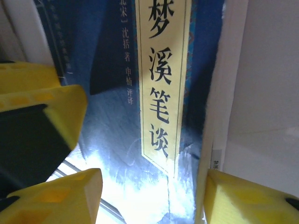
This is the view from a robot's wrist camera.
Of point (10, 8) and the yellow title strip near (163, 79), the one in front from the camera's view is the yellow title strip near (163, 79).
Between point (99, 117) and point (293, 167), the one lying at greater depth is point (99, 117).
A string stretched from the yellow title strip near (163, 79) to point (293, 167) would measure 83 mm.
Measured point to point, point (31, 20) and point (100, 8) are 83 mm apart.
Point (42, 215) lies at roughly 60 mm from the camera.
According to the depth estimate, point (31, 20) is 140 mm from the camera.
